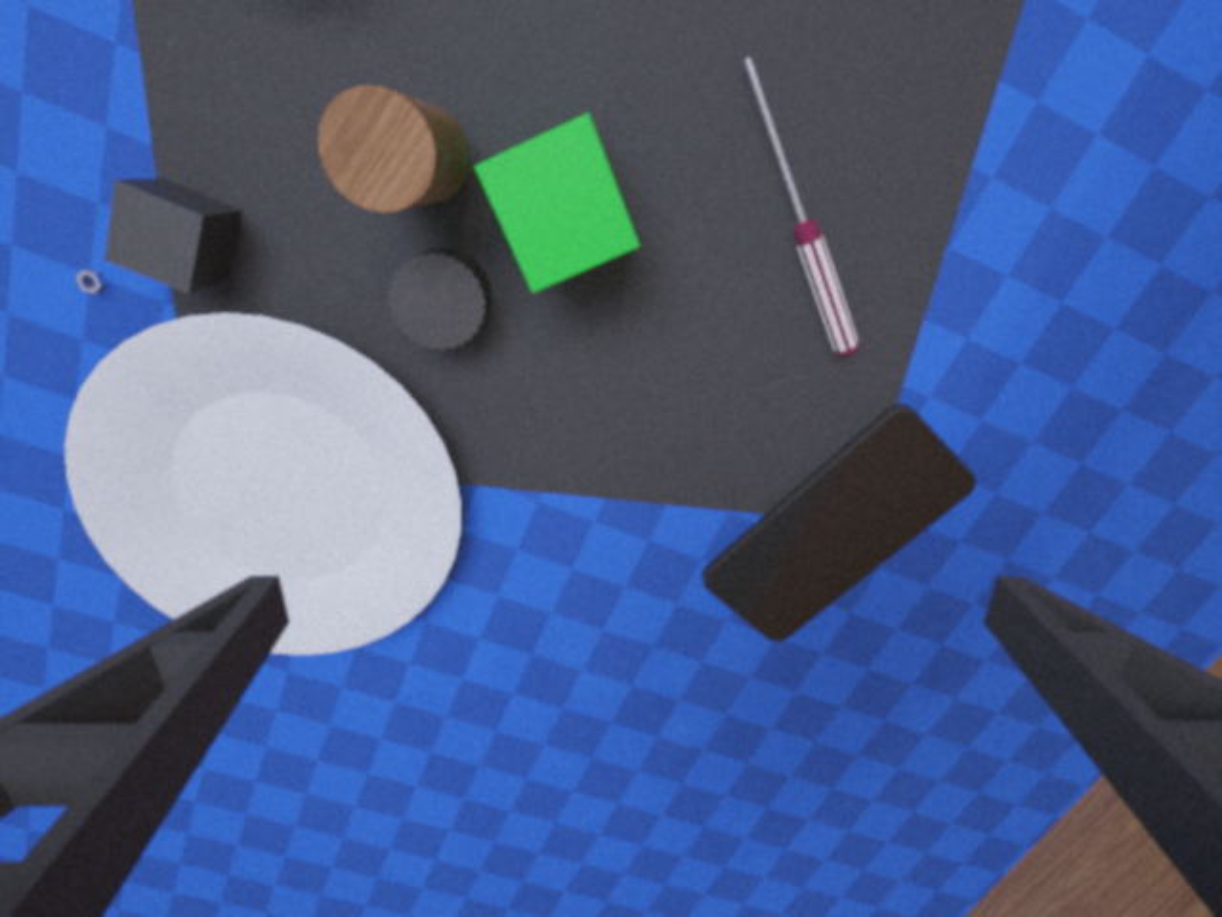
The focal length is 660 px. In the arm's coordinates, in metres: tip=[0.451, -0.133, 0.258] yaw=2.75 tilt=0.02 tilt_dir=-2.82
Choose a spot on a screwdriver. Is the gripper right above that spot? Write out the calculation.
Screwdriver: at (812, 249)
Spot straight below the gripper: (603, 281)
Gap right in the picture ≈ 0.098 m
Gap up in the picture ≈ 0.017 m
Picture right, in the arm's axes = (cos(yaw), sin(yaw)) = (cos(2.75), sin(2.75)) = (-0.924, 0.382)
Picture up, in the arm's axes = (-sin(yaw), cos(yaw)) = (-0.382, -0.924)
Move = gap right × picture right + gap up × picture up = 0.098 × (-0.924, 0.382) + 0.017 × (-0.382, -0.924) = (-0.097, 0.022) m
New position = tip + move = (0.451, -0.133) + (-0.097, 0.022) = (0.354, -0.111) m
Distance to move = √((-0.097)² + 0.022²) = 0.099 m
Lined up (within 0.02 m)? 0.099 ≥ 0.02, so no
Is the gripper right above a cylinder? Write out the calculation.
Cylinder: at (392, 149)
Spot straight below the gripper: (603, 281)
Gap right in the picture ≈ -0.075 m
Gap up in the picture ≈ 0.057 m
Picture right, in the arm's axes = (cos(yaw), sin(yaw)) = (cos(2.75), sin(2.75)) = (-0.924, 0.382)
Picture up, in the arm's axes = (-sin(yaw), cos(yaw)) = (-0.382, -0.924)
Move = gap right × picture right + gap up × picture up = -0.075 × (-0.924, 0.382) + 0.057 × (-0.382, -0.924) = (0.048, -0.081) m
New position = tip + move = (0.451, -0.133) + (0.048, -0.081) = (0.499, -0.214) m
Distance to move = √(0.048² + (-0.081)²) = 0.094 m
Lined up (within 0.02 m)? 0.094 ≥ 0.02, so no
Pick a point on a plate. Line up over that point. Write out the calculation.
Plate: at (264, 476)
Spot straight below the gripper: (603, 281)
Gap right in the picture ≈ -0.182 m
Gap up in the picture ≈ -0.104 m
Picture right, in the arm's axes = (cos(yaw), sin(yaw)) = (cos(2.75), sin(2.75)) = (-0.924, 0.382)
Picture up, in the arm's axes = (-sin(yaw), cos(yaw)) = (-0.382, -0.924)
Move = gap right × picture right + gap up × picture up = -0.182 × (-0.924, 0.382) + (-0.104) × (-0.382, -0.924) = (0.208, 0.027) m
New position = tip + move = (0.451, -0.133) + (0.208, 0.027) = (0.659, -0.106) m
Distance to move = √(0.208² + 0.027²) = 0.210 m
Lined up to begin with (within 0.02 m)? 0.210 ≥ 0.02, so no
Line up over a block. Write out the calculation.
Block: at (558, 203)
Spot straight below the gripper: (603, 281)
Gap right in the picture ≈ -0.018 m
Gap up in the picture ≈ 0.039 m
Picture right, in the arm's axes = (cos(yaw), sin(yaw)) = (cos(2.75), sin(2.75)) = (-0.924, 0.382)
Picture up, in the arm's axes = (-sin(yaw), cos(yaw)) = (-0.382, -0.924)
Move = gap right × picture right + gap up × picture up = -0.018 × (-0.924, 0.382) + 0.039 × (-0.382, -0.924) = (0.002, -0.043) m
New position = tip + move = (0.451, -0.133) + (0.002, -0.043) = (0.453, -0.176) m
Distance to move = √(0.002² + (-0.043)²) = 0.043 m
Lined up to begin with (within 0.02 m)? 0.043 ≥ 0.02, so no
